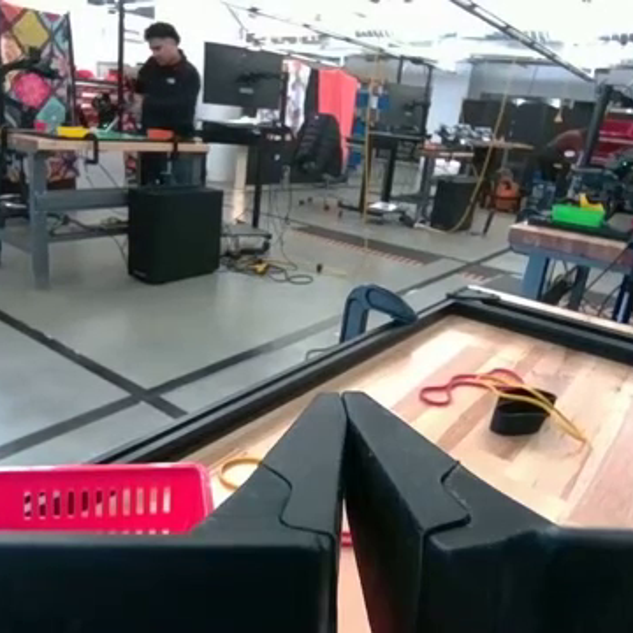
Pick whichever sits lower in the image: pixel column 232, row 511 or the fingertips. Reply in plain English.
In the image, pixel column 232, row 511 appears lower than the fingertips.

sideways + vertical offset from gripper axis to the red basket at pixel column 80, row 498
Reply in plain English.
The sideways and vertical offset from the gripper's axis to the red basket at pixel column 80, row 498 is 0.120 m to the left and 0.128 m down.

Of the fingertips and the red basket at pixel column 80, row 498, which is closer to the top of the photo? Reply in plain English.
The fingertips are closer to the top edge than the red basket at pixel column 80, row 498.

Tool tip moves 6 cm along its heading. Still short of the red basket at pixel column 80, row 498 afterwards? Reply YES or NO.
YES

